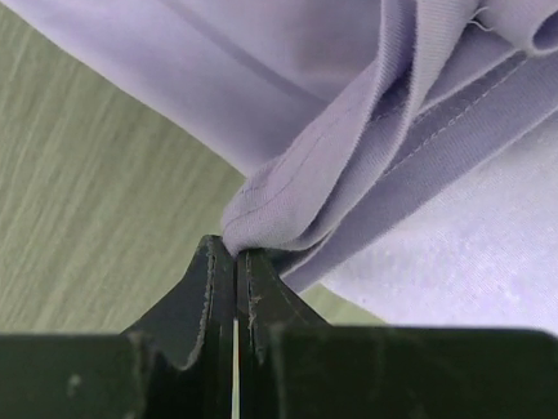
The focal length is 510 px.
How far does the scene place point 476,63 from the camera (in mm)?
129

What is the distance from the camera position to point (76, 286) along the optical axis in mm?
240

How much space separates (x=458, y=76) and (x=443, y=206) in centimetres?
6.2

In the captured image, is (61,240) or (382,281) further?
(61,240)

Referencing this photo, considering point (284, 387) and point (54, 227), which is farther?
point (54, 227)

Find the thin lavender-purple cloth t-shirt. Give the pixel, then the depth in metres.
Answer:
[219, 30], 0.177 metres

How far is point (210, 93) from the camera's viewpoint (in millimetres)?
187

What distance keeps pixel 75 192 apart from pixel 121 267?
0.133ft

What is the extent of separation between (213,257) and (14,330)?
187 mm

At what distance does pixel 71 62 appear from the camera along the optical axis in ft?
0.658

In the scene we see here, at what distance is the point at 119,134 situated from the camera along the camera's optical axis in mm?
209

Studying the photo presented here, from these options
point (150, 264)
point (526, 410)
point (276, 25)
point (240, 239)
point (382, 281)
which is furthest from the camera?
point (150, 264)

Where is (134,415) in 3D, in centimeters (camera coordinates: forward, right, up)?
(3.1, -0.9, -1.3)

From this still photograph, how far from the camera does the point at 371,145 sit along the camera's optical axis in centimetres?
13.2

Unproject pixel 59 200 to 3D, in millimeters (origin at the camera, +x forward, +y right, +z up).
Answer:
(224, -100, 4)

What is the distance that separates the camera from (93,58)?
18.9cm

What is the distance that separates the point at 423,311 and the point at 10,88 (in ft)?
0.641

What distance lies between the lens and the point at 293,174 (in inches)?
5.37
